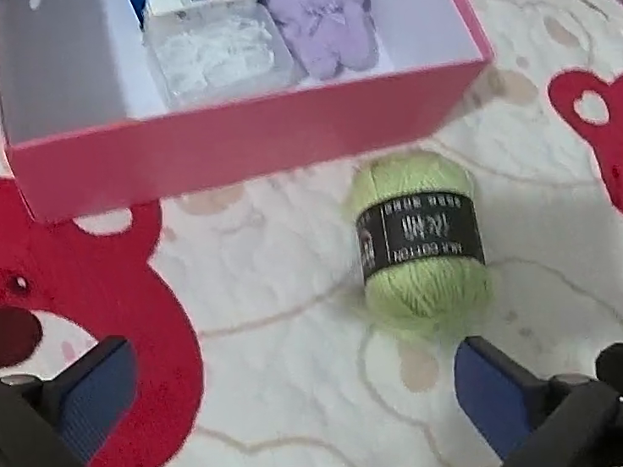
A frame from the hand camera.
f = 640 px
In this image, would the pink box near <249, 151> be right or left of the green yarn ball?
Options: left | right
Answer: left
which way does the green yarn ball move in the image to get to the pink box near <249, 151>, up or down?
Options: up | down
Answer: up
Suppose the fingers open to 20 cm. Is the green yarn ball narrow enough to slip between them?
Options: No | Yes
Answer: Yes
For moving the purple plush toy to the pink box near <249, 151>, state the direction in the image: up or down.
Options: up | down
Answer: down
